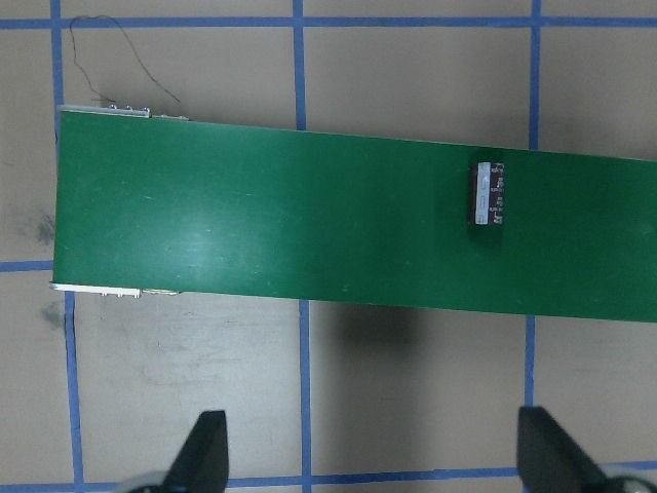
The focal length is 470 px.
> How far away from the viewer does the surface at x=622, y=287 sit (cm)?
It's 44.0 cm away.
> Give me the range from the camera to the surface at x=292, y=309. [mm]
499 mm from the camera.
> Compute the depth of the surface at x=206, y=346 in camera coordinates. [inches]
Estimated at 19.6 in.
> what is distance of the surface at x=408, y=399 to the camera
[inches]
The surface at x=408, y=399 sits about 20.1 in away.
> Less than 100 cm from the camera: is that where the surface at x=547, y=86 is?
yes
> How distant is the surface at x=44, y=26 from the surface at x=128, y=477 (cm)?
Somewhere around 47.2 cm.
